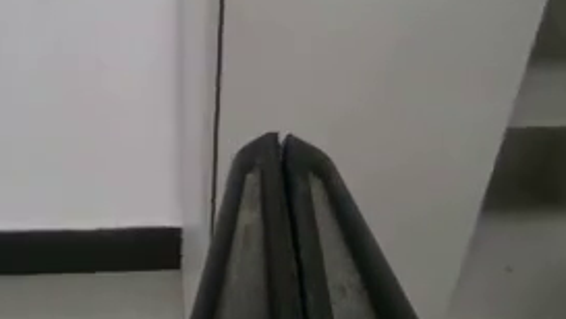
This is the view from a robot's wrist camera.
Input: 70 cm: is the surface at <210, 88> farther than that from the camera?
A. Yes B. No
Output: B. No
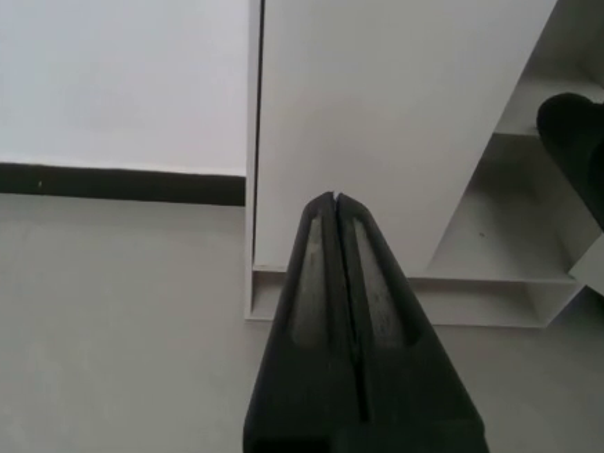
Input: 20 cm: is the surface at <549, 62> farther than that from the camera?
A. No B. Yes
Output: B. Yes
